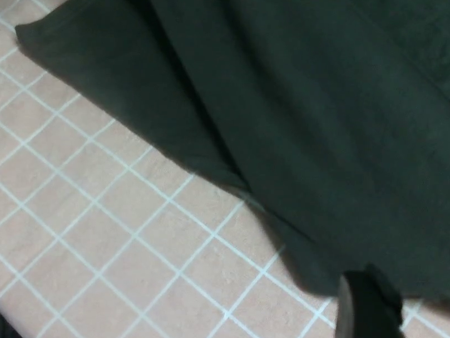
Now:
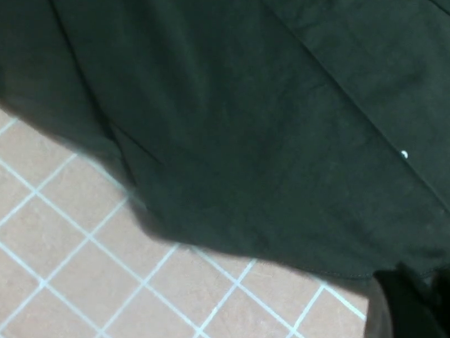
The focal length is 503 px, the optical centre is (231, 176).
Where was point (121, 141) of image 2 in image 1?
[283, 185]
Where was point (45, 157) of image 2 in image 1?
[219, 204]
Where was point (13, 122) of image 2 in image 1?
[191, 178]
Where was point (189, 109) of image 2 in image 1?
[343, 151]
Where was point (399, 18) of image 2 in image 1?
out of view
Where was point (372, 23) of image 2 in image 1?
out of view
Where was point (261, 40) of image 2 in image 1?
[407, 81]
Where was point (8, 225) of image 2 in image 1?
[194, 264]
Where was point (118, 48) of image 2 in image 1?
[273, 106]
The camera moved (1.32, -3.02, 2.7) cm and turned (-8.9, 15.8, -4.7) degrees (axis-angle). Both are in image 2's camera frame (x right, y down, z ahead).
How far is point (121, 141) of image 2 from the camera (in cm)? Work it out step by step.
Match in image 1: (283, 185)
Lens distortion: small
With the camera's turn undone = (283, 185) rotated by (8.9, -15.8, 4.7) degrees = (145, 104)
Disparity in y = 104 - 141 = -37 px
Pixels from centre = 104 - 176 = -72 px
Depth = (focal length * move down - pixels from centre * move ahead) / disparity = (503 * (-3.02) - (-72) * 2.7) / (-37) = (-1519.06 - (-194.4)) / (-37) = -1324.66 / (-37) = 35.8 cm
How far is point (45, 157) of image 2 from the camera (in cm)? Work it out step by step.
Match in image 1: (219, 204)
Lens distortion: small
With the camera's turn undone = (219, 204) rotated by (8.9, -15.8, 4.7) degrees = (76, 118)
Disparity in y = 118 - 157 = -39 px
Pixels from centre = 118 - 176 = -58 px
Depth = (focal length * move down - pixels from centre * move ahead) / disparity = (503 * (-3.02) - (-58) * 2.7) / (-39) = (-1519.06 - (-156.6)) / (-39) = -1362.46 / (-39) = 34.9 cm
